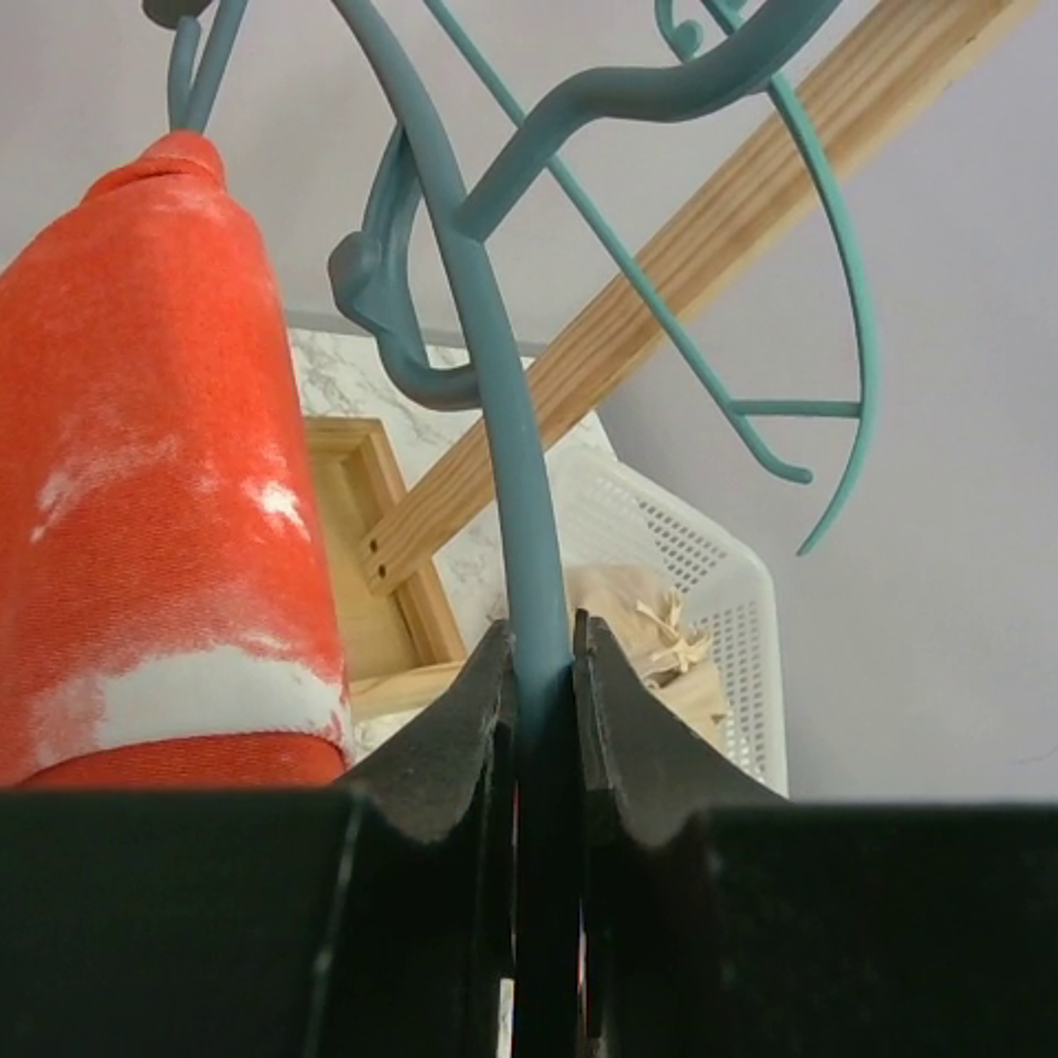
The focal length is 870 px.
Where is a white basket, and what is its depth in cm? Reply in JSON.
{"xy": [618, 519], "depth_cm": 83.4}
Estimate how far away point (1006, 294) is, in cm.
74.2
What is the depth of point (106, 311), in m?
0.198
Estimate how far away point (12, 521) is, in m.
0.178
